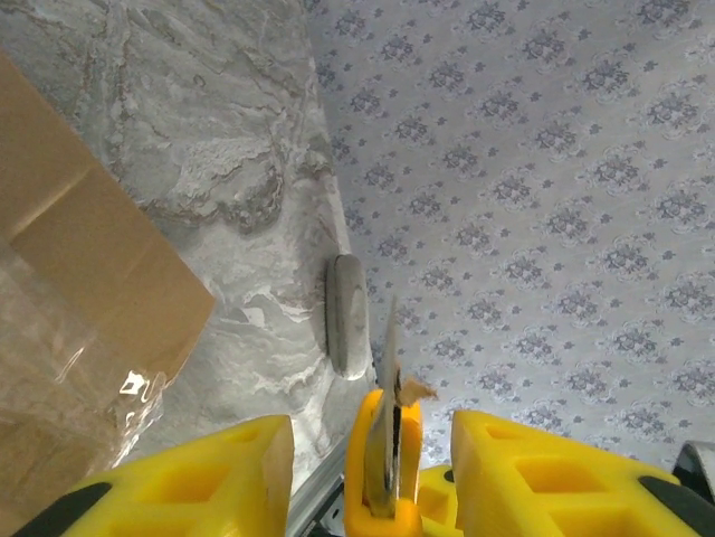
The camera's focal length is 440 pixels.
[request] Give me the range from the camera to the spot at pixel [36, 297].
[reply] 125 mm.
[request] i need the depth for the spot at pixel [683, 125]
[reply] 512 mm.
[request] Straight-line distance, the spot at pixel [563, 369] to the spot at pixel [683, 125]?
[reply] 348 mm.
